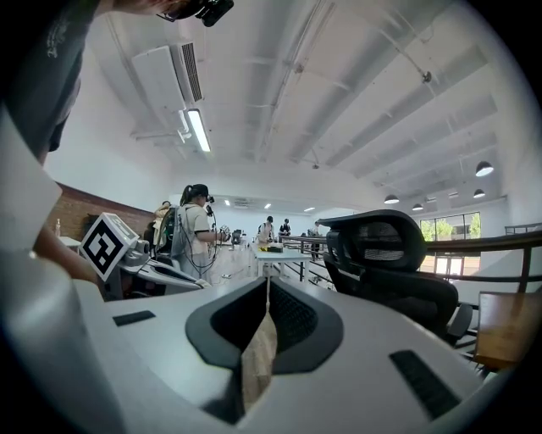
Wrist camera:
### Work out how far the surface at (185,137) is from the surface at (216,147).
Straight line: 1.234 metres.

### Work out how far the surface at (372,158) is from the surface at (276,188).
Straight line: 3.392 metres.

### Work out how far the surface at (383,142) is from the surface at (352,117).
Straight line: 1.360 metres.

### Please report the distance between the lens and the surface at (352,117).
It's roughly 2.193 metres from the lens.

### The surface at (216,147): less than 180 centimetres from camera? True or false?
false

